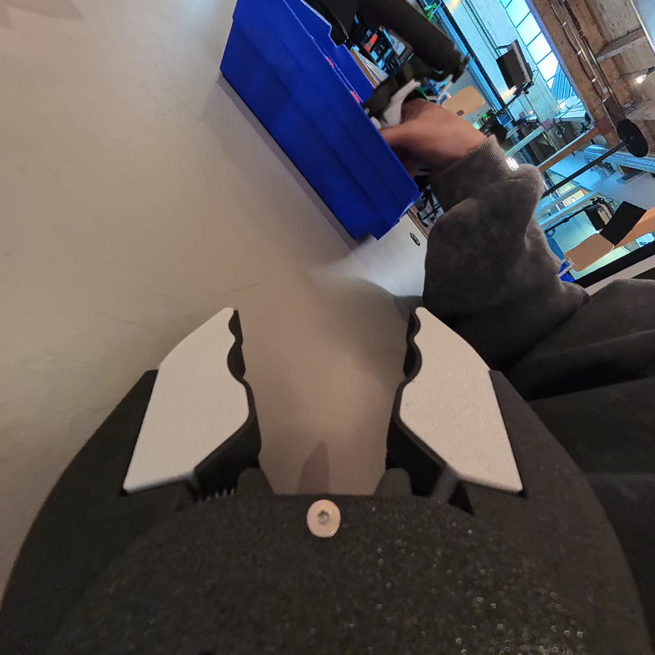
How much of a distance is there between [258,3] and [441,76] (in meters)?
0.203

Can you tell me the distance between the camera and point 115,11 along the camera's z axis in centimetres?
25.5

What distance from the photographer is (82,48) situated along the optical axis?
0.209m

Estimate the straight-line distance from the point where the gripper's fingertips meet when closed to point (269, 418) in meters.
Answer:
0.083

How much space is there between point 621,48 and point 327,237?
6.840m

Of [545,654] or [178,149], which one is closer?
[545,654]

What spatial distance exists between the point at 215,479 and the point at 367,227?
0.346 metres

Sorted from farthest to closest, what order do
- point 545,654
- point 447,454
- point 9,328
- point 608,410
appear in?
1. point 608,410
2. point 9,328
3. point 447,454
4. point 545,654

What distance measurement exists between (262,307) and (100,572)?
0.178 meters

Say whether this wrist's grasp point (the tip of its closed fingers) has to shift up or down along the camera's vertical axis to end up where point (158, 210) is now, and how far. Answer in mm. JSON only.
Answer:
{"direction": "up", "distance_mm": 71}

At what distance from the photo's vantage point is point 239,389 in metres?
0.080

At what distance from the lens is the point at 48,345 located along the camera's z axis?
0.396 ft

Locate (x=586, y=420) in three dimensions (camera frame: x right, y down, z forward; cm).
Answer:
(24.4, 8.7, 25.8)

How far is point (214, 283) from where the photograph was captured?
194mm

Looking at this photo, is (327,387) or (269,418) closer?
(269,418)

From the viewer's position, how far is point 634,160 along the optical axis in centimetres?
438.9

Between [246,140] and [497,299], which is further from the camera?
[497,299]

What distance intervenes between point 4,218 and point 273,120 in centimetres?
30.4

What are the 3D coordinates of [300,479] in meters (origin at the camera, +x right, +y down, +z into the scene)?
(-0.017, 0.095, 0.171)

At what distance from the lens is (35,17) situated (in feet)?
0.632

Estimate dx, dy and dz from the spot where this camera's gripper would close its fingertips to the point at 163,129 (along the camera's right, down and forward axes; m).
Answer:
(-0.135, -0.154, 0.085)

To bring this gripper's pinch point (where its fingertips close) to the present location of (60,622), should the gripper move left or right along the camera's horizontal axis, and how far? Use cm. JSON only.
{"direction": "left", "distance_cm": 3.9}

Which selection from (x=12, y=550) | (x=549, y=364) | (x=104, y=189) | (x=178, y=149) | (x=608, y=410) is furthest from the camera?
(x=549, y=364)

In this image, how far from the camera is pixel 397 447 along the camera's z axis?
73 millimetres

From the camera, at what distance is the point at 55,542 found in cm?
4.9

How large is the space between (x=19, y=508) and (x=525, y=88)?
2801 millimetres

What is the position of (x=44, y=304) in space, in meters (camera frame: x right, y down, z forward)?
(-0.130, -0.011, 0.126)
